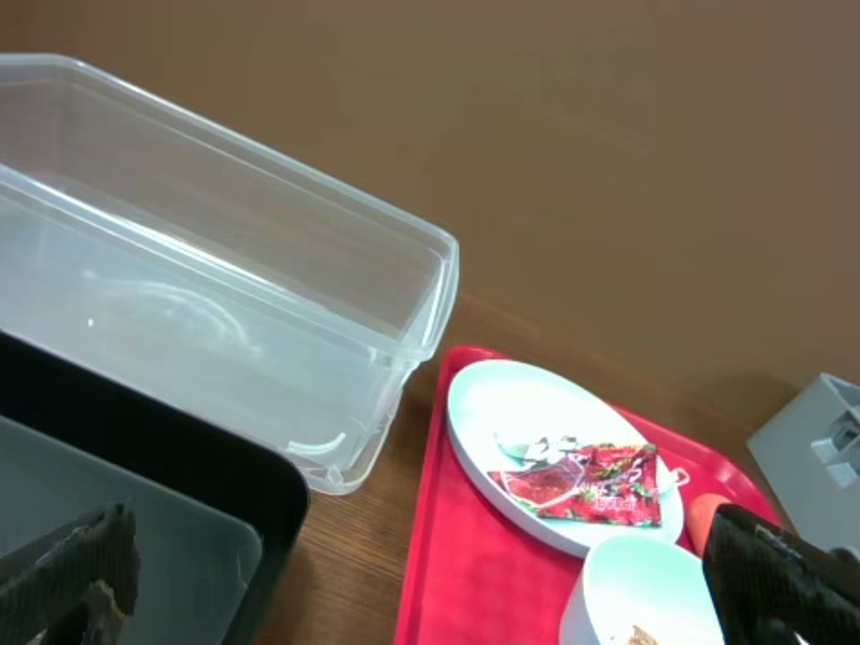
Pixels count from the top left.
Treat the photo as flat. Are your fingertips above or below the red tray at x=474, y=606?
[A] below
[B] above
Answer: [B]
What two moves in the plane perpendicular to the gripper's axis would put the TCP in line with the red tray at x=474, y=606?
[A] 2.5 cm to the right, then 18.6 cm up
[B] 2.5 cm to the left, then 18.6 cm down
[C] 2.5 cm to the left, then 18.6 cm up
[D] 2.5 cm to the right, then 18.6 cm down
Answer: [D]
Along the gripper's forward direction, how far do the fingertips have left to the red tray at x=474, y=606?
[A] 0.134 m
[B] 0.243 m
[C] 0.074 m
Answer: [A]
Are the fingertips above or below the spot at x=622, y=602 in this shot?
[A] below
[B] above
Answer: [B]
